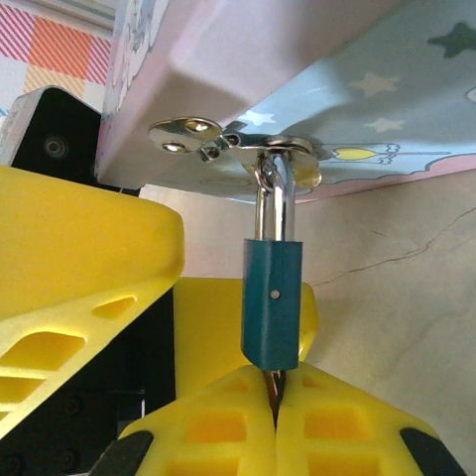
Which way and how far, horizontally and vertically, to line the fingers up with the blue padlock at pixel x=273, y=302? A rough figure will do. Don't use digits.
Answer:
Left: zero centimetres; up: three centimetres.
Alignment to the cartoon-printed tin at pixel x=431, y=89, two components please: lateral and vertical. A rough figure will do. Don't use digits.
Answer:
Right: two centimetres; up: seven centimetres.
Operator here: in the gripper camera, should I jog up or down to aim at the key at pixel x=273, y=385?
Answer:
Up.
